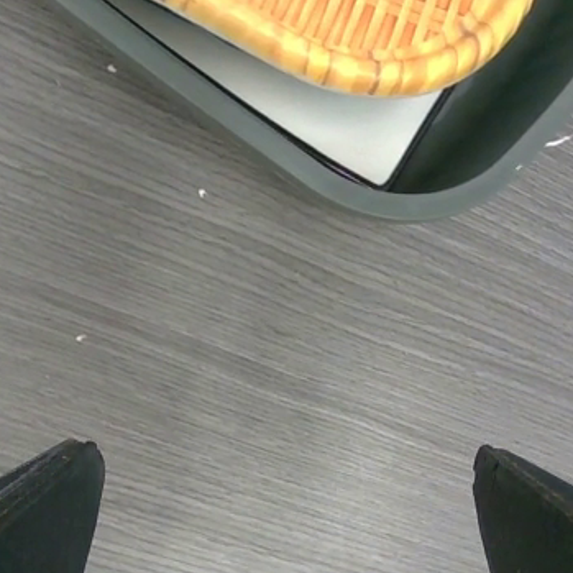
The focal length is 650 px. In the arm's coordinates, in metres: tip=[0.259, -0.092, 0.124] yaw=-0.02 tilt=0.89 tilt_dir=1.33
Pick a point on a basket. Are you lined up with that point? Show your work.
Basket: at (368, 40)
Going straight down, the gripper lands at: (217, 423)
Gap right in the picture ≈ 0.032 m
Gap up in the picture ≈ 0.117 m
Picture right, in the arm's axes = (cos(yaw), sin(yaw)) = (cos(-0.02), sin(-0.02)) = (1.000, -0.020)
Picture up, in the arm's axes = (-sin(yaw), cos(yaw)) = (0.020, 1.000)
Move = gap right · picture right + gap up · picture up = 0.032 · (1.000, -0.020) + 0.117 · (0.020, 1.000) = (0.034, 0.116) m
New position = tip + move = (0.259, -0.092) + (0.034, 0.116) = (0.293, 0.024) m
Length of the move = √(0.034² + 0.116²) = 0.121 m
Lined up (within 0.02 m)? 0.121 ≥ 0.02, so no
